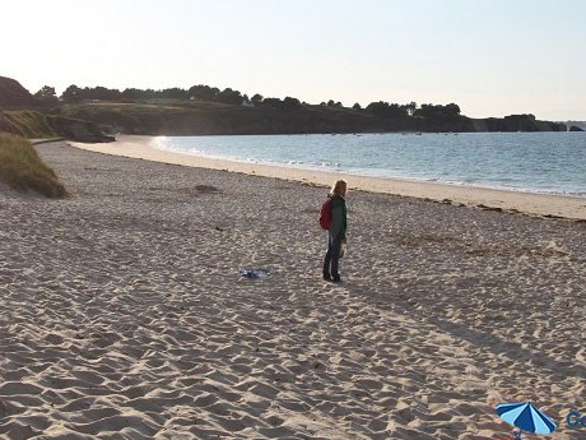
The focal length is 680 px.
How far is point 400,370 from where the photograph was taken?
8.22m

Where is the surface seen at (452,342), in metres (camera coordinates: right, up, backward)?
(2.26, -1.73, -9.56)

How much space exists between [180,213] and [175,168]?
2441 centimetres

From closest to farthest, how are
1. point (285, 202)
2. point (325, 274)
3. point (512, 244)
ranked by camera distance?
point (325, 274) < point (512, 244) < point (285, 202)

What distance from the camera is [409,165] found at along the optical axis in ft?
230

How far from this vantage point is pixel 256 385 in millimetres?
7266

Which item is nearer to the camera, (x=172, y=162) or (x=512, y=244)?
(x=512, y=244)

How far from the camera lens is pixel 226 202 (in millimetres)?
26155

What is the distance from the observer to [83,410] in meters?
6.09

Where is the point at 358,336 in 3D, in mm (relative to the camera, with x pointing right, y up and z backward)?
(928, -1641, -9557)

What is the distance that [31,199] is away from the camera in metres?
20.6

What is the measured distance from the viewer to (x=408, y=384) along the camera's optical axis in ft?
25.4

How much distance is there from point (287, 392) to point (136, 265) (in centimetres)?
660

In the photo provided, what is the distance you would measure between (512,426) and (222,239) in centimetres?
1137

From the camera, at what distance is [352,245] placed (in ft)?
57.1

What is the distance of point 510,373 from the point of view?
8.37 metres

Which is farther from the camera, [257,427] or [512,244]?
[512,244]

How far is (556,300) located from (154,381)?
8009 mm

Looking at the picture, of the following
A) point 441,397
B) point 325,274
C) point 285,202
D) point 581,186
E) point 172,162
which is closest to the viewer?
point 441,397

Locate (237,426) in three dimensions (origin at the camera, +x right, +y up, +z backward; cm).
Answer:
(-51, -189, -618)

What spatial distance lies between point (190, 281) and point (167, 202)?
13224 millimetres

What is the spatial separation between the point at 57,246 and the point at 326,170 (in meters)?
46.4

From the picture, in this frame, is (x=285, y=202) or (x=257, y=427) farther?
(x=285, y=202)
